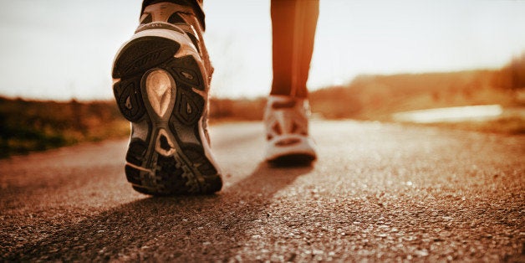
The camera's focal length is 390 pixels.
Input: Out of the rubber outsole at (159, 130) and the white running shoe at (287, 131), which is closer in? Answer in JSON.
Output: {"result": "rubber outsole"}
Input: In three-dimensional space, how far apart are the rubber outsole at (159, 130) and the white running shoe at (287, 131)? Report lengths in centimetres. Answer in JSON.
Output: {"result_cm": 26.8}
